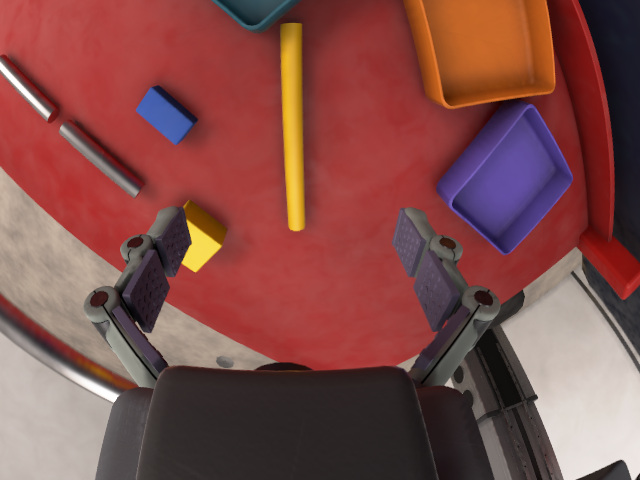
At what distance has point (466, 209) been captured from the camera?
0.28 m

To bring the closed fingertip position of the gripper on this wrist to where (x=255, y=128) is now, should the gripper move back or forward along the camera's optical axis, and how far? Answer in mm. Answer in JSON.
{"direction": "forward", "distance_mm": 81}

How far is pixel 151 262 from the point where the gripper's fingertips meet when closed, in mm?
69

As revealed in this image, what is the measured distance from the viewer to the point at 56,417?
69.12 inches

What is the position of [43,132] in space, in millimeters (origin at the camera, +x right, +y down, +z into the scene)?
(-294, -114, 182)

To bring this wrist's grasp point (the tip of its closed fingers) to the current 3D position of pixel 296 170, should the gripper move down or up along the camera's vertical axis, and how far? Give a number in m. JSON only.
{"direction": "up", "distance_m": 0.050}

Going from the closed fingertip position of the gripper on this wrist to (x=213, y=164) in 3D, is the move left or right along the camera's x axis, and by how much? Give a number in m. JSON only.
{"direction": "left", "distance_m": 0.081}

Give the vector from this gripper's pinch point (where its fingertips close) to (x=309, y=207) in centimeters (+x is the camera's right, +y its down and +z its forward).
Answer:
(0.4, -2.3, 13.1)

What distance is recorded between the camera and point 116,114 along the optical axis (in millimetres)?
193

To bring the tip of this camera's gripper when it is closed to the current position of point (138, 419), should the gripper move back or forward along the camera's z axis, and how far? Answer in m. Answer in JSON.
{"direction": "back", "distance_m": 0.102}

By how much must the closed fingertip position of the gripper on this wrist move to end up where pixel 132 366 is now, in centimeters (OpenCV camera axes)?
(-4.1, 4.5, -7.4)

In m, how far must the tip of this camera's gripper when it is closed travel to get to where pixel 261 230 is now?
0.15

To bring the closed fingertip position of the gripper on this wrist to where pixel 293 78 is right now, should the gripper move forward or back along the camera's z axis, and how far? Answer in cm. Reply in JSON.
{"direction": "forward", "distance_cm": 4.6}

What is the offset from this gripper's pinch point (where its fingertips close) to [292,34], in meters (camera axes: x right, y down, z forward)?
(-0.006, -0.138, 0.025)

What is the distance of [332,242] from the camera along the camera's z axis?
0.30m

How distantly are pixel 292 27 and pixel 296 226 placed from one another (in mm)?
172

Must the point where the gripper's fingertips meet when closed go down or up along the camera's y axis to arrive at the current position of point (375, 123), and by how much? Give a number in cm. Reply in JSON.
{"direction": "up", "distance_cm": 9.1}

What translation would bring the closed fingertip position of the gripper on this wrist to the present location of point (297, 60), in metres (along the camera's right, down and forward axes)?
(-0.002, -0.123, 0.039)
